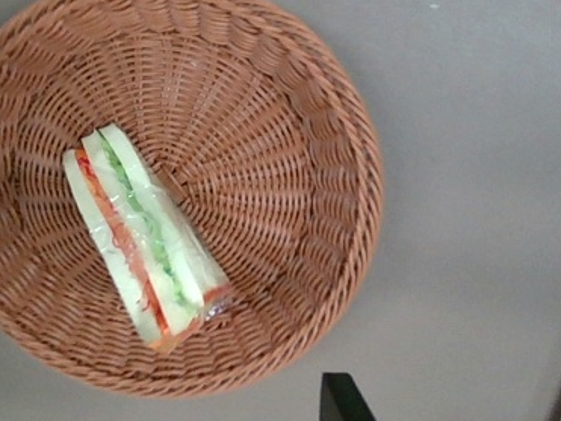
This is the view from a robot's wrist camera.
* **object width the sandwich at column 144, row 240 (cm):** 5.5
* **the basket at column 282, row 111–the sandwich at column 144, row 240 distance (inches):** 5.3
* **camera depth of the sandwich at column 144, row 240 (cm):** 35.2
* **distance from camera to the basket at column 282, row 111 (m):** 0.404
